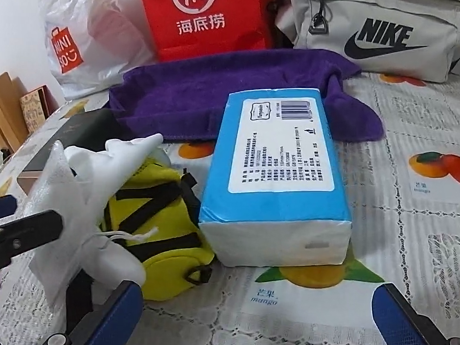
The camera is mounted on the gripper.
estimated width of the blue tissue pack (centimeters): 8
nearer item, the blue tissue pack vs the purple towel: blue tissue pack
